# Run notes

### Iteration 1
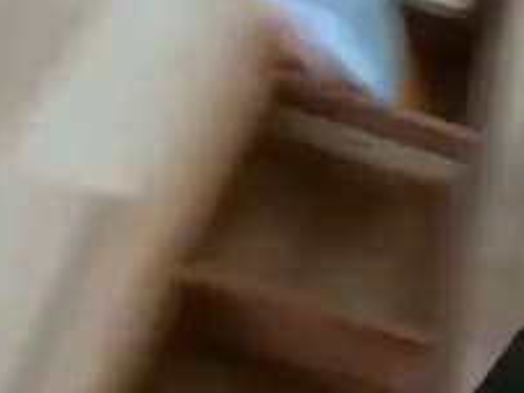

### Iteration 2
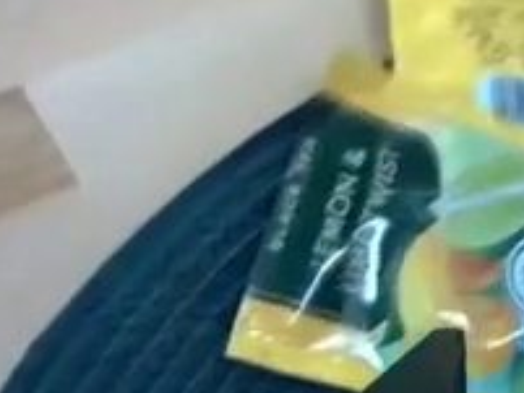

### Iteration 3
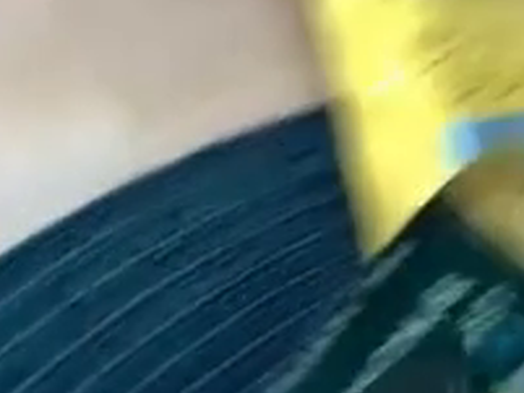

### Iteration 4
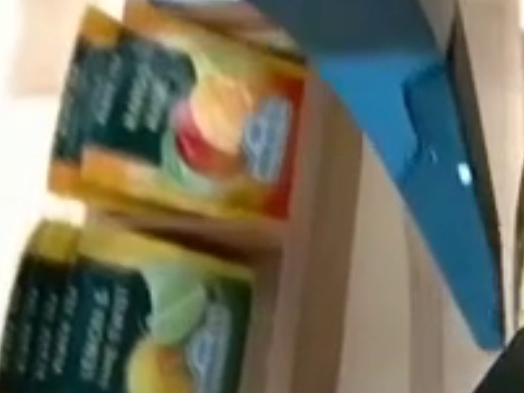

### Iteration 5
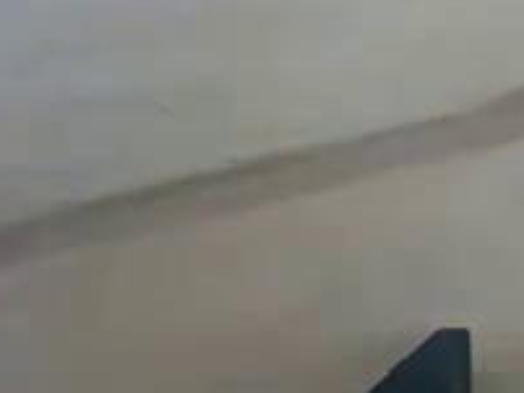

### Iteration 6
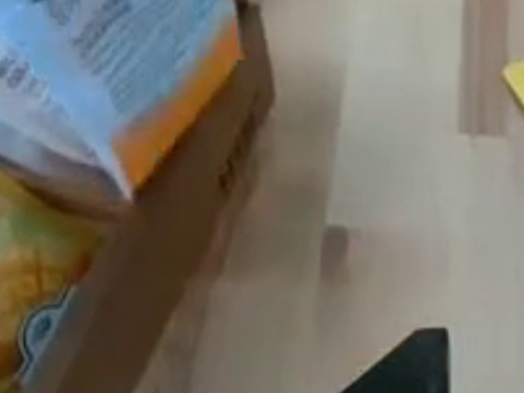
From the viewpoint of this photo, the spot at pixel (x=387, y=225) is 29.4 centimeters away.
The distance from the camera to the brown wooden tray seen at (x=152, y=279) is 26.9 centimeters.
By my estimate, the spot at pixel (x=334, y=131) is 31.7 centimeters from the camera.
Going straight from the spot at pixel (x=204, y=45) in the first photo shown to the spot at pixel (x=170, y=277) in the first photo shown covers 14.2 centimeters.
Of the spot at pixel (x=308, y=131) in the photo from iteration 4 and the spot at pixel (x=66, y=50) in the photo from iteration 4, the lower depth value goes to the spot at pixel (x=308, y=131) in the photo from iteration 4.
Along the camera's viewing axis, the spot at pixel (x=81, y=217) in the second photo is 17.2 centimeters out.
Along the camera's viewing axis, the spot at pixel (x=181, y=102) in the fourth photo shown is 31.0 centimeters out.
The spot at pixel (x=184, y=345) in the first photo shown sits 24.1 centimeters from the camera.
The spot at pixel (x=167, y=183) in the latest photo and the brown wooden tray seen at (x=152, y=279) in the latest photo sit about 3.0 centimeters from each other.
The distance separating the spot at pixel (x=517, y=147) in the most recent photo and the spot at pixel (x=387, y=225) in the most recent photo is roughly 5.9 centimeters.
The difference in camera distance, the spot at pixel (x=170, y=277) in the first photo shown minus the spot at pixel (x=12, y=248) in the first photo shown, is -5.5 centimeters.
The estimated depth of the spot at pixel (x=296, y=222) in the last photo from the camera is 29.9 centimeters.
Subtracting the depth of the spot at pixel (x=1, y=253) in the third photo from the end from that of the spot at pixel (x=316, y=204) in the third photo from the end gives -5.5 centimeters.
